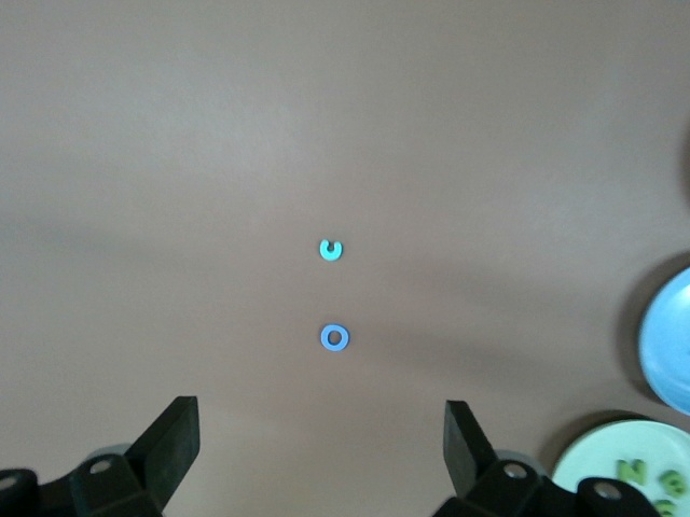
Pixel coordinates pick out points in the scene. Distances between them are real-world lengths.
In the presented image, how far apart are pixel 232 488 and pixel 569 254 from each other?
0.503 metres

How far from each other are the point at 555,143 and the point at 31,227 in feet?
1.981

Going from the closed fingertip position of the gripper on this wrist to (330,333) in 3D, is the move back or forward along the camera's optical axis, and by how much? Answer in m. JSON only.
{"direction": "forward", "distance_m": 0.328}

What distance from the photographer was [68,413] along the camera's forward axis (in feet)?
1.715

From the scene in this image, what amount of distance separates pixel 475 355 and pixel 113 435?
46.3cm

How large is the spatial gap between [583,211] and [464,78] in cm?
19.8

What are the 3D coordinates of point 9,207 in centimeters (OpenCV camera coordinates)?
(-39.5, -6.5, 48.2)

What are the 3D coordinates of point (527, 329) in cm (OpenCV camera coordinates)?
(20.9, 7.7, 48.6)

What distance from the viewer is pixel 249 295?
0.490m

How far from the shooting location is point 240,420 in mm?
516

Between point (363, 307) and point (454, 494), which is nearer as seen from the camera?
point (363, 307)

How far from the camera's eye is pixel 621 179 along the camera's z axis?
1.491ft

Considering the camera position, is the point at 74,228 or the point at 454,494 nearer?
the point at 74,228

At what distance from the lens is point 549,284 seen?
47.6 cm

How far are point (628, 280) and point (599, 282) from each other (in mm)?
32

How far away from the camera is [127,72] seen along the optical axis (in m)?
0.454

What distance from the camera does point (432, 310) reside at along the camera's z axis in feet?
1.594

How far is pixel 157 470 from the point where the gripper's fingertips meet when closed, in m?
0.063

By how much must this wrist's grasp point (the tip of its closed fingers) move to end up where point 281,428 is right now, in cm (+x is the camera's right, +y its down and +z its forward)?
(-7.2, 14.3, 35.2)

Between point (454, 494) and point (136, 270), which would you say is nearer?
point (136, 270)

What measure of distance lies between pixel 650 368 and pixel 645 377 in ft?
0.091

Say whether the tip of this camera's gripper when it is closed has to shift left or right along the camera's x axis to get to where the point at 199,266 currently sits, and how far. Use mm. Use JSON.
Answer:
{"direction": "left", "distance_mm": 163}

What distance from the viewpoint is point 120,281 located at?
1.615 ft

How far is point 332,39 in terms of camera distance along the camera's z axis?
44.1 centimetres

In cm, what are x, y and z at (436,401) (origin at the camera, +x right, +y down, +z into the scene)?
(10.6, 16.7, 50.4)
